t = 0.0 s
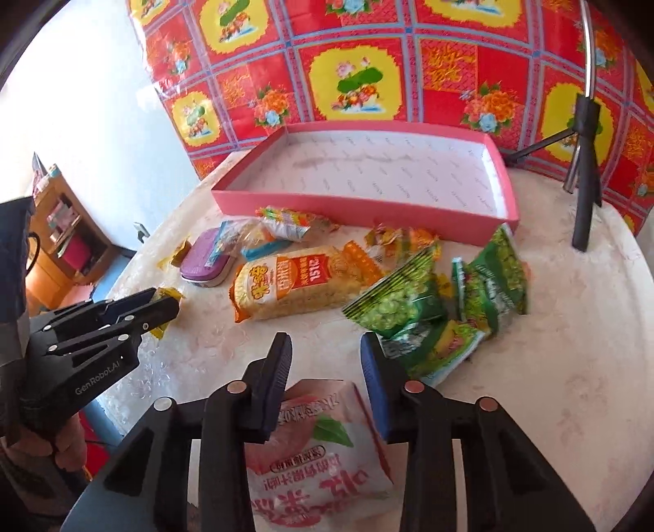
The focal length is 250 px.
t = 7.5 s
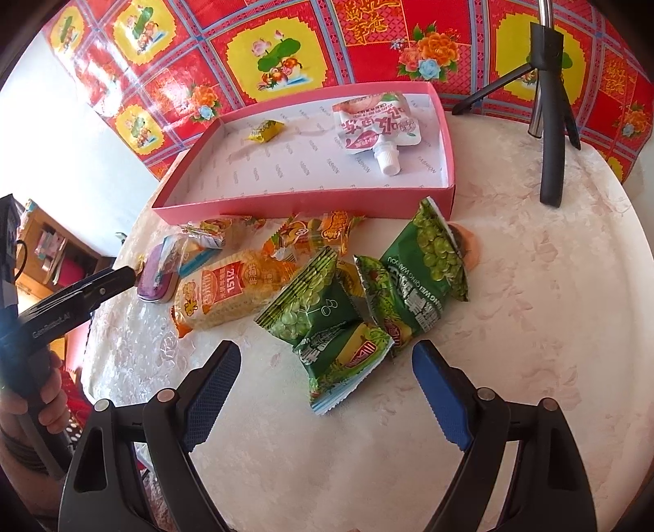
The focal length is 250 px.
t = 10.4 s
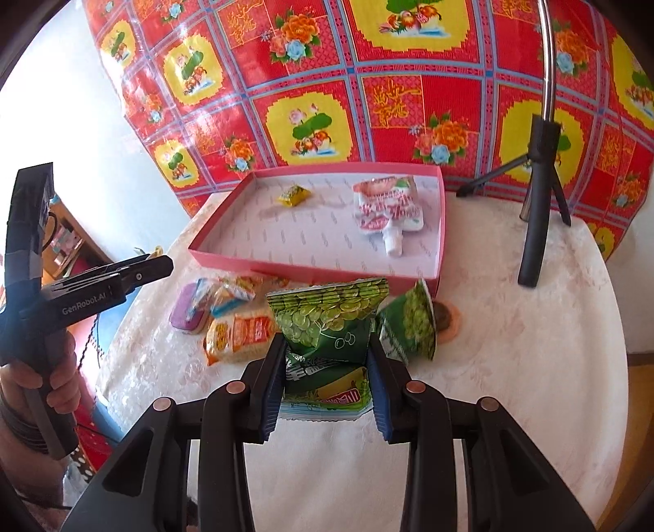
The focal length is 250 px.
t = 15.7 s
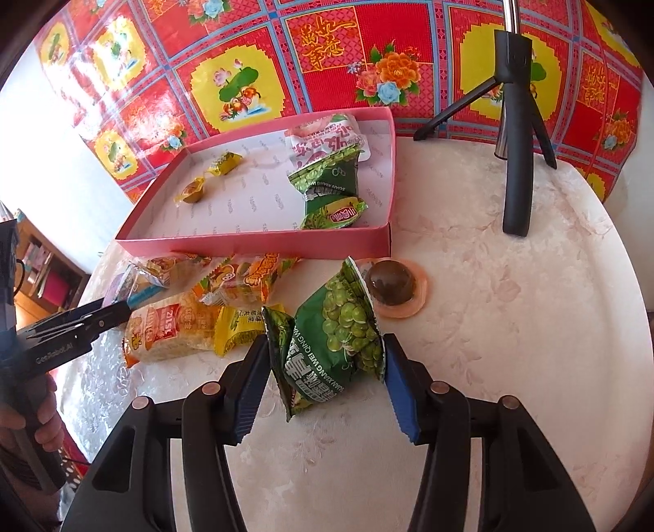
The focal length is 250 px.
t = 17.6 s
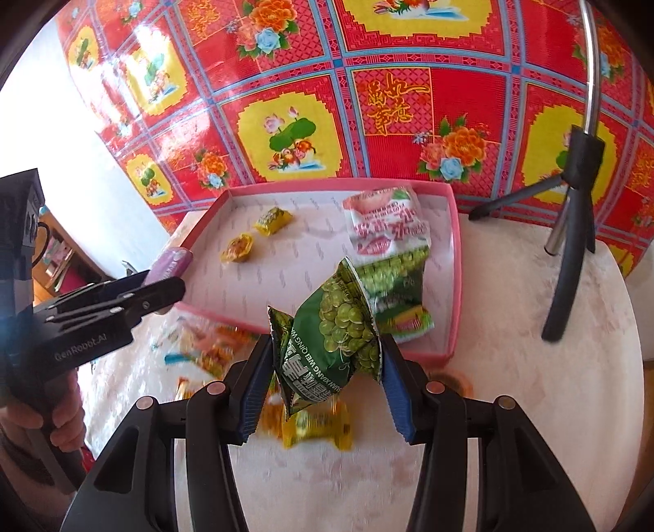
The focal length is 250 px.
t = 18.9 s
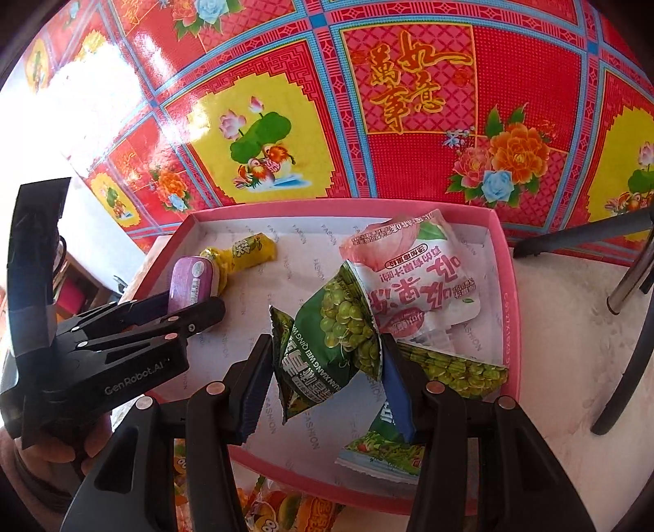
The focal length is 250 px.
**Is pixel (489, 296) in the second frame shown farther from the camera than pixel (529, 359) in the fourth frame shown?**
yes

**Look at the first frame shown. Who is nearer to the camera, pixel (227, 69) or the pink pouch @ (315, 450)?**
the pink pouch @ (315, 450)

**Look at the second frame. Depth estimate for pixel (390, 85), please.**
8.1 inches

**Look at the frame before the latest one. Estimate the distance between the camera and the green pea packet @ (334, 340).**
4.0 inches

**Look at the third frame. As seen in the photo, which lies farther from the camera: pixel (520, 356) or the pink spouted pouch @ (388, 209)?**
the pink spouted pouch @ (388, 209)

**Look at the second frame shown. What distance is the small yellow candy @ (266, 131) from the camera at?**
9.5 inches

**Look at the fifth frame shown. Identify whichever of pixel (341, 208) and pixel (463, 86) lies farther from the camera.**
pixel (341, 208)

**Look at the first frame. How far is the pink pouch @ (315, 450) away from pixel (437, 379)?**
2.6 inches

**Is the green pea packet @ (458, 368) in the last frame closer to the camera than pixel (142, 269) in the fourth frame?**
yes

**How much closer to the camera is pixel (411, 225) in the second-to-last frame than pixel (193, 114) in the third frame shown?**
3.8 inches

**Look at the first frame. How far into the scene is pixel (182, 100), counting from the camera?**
12.2 inches

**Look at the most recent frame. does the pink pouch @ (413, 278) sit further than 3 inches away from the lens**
yes

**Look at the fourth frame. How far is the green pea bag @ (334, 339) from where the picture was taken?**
4.0 inches

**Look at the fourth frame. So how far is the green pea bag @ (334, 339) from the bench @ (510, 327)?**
4.0 inches

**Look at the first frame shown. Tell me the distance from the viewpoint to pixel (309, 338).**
5.9 inches

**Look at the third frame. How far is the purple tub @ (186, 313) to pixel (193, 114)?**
12.0 inches

